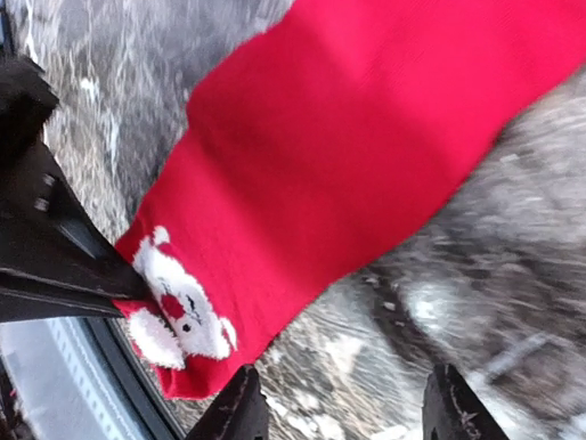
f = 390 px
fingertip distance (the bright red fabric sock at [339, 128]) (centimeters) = 6.8
